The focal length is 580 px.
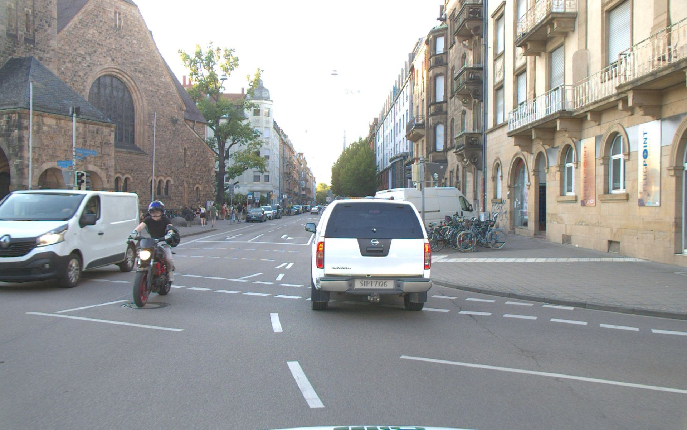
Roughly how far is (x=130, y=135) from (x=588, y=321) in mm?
49655

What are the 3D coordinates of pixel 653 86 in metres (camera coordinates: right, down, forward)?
(8.09, -3.16, 15.33)

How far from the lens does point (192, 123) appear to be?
65.1 meters

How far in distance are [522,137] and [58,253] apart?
19845 mm

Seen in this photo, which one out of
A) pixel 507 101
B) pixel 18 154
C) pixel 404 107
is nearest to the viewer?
pixel 507 101

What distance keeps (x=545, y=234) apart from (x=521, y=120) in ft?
17.5

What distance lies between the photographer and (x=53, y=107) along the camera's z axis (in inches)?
1401

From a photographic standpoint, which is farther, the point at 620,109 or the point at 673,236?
the point at 620,109

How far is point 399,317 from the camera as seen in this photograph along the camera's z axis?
888cm

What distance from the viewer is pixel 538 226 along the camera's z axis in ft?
82.6

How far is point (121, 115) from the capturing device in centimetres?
5069

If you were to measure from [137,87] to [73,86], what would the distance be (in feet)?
23.8

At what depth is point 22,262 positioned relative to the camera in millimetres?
11237

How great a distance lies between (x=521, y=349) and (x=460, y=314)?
2.20 meters

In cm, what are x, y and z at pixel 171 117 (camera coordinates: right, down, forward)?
(-1713, -859, 5569)

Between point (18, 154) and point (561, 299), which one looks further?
point (18, 154)

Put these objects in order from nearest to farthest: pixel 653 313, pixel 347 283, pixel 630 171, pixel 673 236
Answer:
1. pixel 347 283
2. pixel 653 313
3. pixel 673 236
4. pixel 630 171

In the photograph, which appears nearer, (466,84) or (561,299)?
(561,299)

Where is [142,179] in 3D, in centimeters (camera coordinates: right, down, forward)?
(-1864, -276, 5204)

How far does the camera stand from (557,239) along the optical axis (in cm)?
2125

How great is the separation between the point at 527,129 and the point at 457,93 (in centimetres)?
1300

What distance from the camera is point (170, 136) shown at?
55.5m

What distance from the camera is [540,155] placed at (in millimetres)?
25051
